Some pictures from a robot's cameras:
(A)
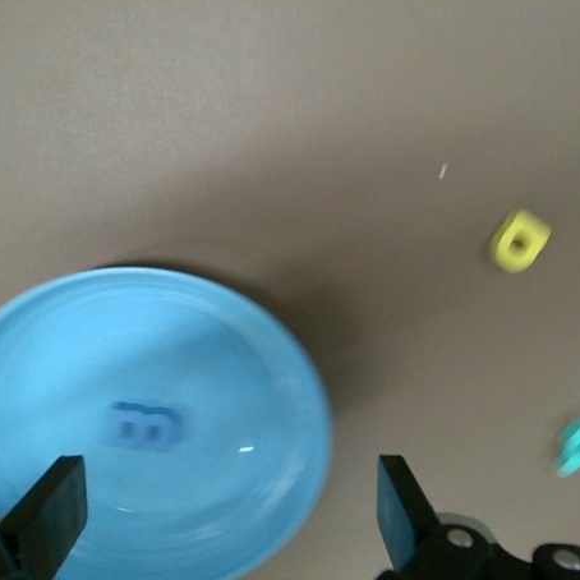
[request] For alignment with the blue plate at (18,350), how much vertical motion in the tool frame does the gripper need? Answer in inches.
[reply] Aligning the fingers with the blue plate at (18,350), as seen in the wrist camera, takes a vertical move of 0.7 in up.
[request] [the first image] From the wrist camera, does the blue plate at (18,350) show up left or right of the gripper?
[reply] With the gripper as reference, the blue plate at (18,350) sits to the left.
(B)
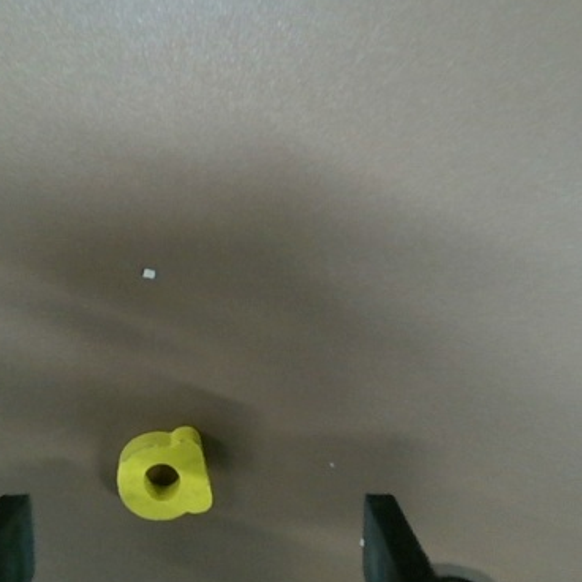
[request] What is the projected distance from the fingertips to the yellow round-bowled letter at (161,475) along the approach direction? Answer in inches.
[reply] Ignoring sideways offset, the yellow round-bowled letter at (161,475) is ahead of the fingertips along the gripper's axis by 0.5 in.
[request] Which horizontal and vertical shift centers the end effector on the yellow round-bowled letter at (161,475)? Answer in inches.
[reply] To face the yellow round-bowled letter at (161,475) head-on, the hand should translate 0.5 in to the left and 0.2 in up.
